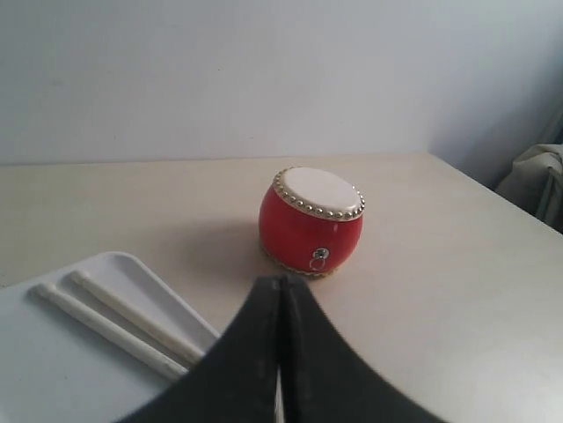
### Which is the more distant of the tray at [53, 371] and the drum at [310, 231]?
The drum.

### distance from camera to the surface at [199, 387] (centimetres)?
~6.7 centimetres.

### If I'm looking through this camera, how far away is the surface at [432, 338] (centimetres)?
~51.2 centimetres.

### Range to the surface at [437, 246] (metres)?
~0.703 metres.

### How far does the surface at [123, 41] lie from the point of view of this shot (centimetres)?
~57.0 centimetres.

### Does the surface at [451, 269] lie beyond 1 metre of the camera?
No.

